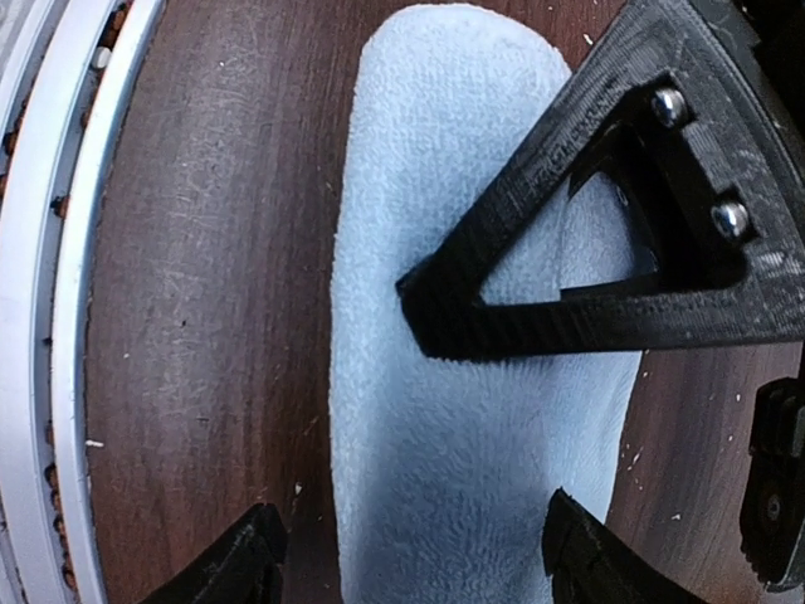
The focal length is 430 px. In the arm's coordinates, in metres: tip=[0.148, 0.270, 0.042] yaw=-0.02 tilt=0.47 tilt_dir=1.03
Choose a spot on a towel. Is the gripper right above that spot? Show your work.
Towel: pixel (454, 453)
Spot straight below the gripper: (415, 527)
Offset right in the image ≈ 0.006 m
Offset up in the image ≈ 0.023 m
Image right, in the arm's axes = (cos(yaw), sin(yaw)) = (cos(-0.02), sin(-0.02)) = (1.000, -0.020)
Image up, in the arm's axes = (-sin(yaw), cos(yaw)) = (0.020, 1.000)
Move = offset right * image right + offset up * image up = 0.006 * (1.000, -0.020) + 0.023 * (0.020, 1.000) = (0.006, 0.023) m
New position = tip + move = (0.148, 0.270) + (0.006, 0.023) = (0.154, 0.293) m
Distance to move = sqrt(0.006^2 + 0.023^2) = 0.024 m
Lined up (within 0.02 m)? 0.024 >= 0.02, so no
